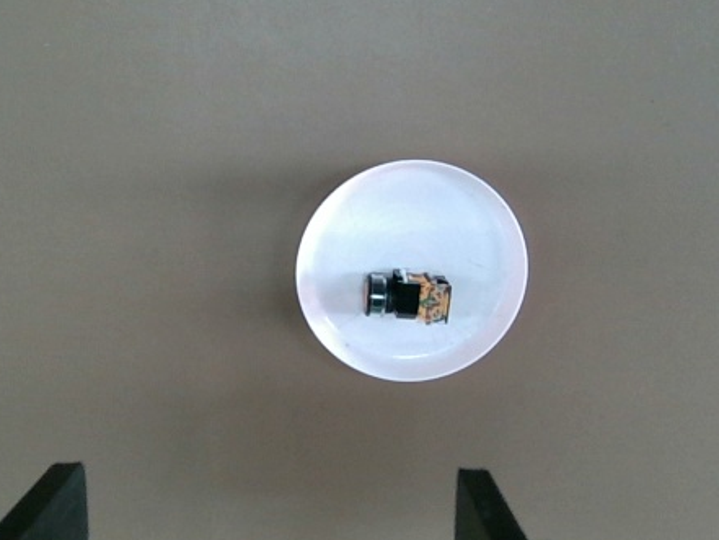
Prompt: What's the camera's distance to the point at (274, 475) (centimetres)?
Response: That's 57.8 centimetres.

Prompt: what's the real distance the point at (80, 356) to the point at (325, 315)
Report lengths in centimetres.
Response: 21.8 centimetres or so.

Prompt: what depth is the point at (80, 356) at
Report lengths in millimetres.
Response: The point at (80, 356) sits about 538 millimetres away.

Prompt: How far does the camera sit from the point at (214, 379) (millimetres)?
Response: About 549 millimetres from the camera.

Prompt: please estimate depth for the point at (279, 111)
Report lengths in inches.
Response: Its depth is about 19.3 inches.

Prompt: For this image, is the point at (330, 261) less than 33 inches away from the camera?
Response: yes

